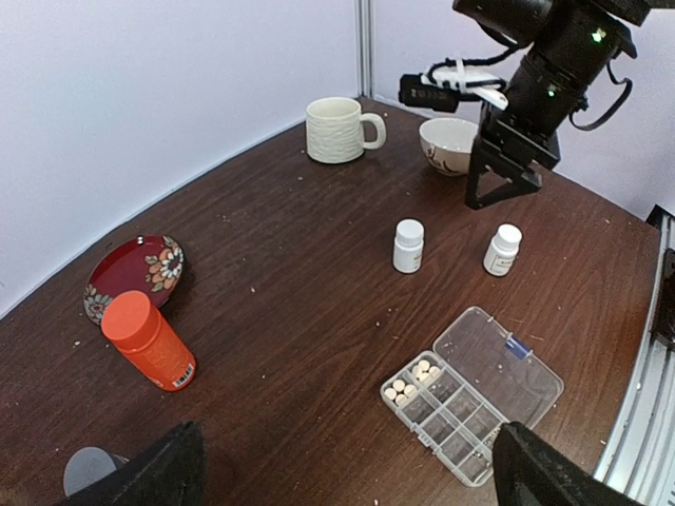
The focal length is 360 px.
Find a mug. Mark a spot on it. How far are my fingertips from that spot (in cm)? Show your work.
Where the fingertips would meet: at (351, 447), depth ≈ 9.3 cm
Mug: at (335, 141), depth ≈ 54.9 cm
Forward = object depth - fingertip depth = 54.9 - 9.3 = 45.6 cm
Right of the fingertips ≈ -2.0 cm
Down from the fingertips ≈ -24.9 cm
Distance = √(forward² + right² + down²) = √(45.6² + (-2.0)² + (-24.9)²) = 52.0 cm
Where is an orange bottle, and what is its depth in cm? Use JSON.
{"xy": [134, 326], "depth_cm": 25.3}
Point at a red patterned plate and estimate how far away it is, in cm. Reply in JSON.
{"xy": [146, 264], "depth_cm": 43.5}
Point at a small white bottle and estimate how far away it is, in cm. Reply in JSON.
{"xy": [504, 245], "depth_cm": 36.9}
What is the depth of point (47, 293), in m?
0.417
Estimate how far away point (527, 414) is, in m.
0.289
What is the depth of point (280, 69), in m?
0.625
